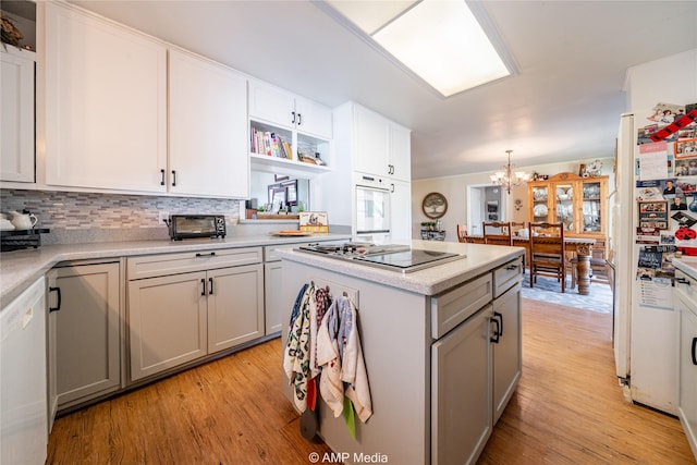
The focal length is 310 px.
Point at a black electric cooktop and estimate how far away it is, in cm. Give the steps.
Location: (384, 256)
Opposite edges: (300, 249), (465, 256)
Size in the image = sqrt((465 - 300)^2 + (256 - 249)^2) = 165 px
Physical size: about 73.0 cm
Depth = focal length * physical size / size in the image = 310 * 73.0 / 165 = 137.2 cm
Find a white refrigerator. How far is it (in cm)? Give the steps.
Location: (649, 255)
Opposite edges: (645, 403), (653, 109)
Size in the image = sqrt((653 - 645)^2 + (403 - 109)^2) = 294 px
Physical size: about 159.7 cm
Depth = focal length * physical size / size in the image = 310 * 159.7 / 294 = 168.4 cm
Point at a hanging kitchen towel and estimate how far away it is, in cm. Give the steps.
Location: (298, 347)
Opposite edges: (297, 407), (305, 284)
Size in the image = sqrt((305 - 297)^2 + (407 - 284)^2) = 123 px
Physical size: about 52.0 cm
Depth = focal length * physical size / size in the image = 310 * 52.0 / 123 = 131.1 cm
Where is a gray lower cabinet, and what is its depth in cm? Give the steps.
Location: (83, 333)
Opposite edges: (78, 403), (88, 265)
Size in the image = sqrt((88 - 78)^2 + (403 - 265)^2) = 138 px
Physical size: about 71.5 cm
Depth = focal length * physical size / size in the image = 310 * 71.5 / 138 = 160.6 cm
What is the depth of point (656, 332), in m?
1.658
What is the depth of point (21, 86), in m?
1.622
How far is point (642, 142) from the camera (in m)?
1.663
